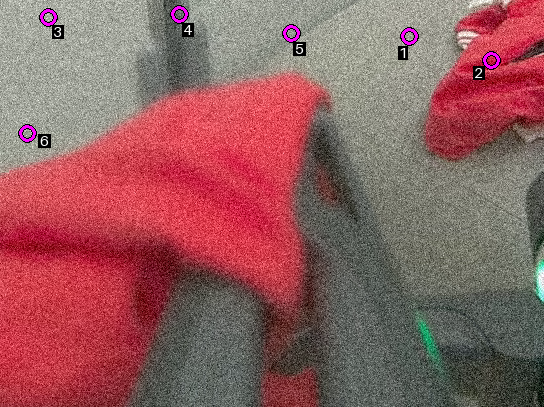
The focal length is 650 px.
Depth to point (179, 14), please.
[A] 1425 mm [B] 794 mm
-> B
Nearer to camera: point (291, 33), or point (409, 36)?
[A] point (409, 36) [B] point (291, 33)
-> A
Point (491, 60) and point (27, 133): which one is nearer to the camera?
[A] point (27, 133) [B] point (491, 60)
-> B
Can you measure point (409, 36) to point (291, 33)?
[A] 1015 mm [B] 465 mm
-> B
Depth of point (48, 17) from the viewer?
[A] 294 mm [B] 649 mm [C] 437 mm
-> B
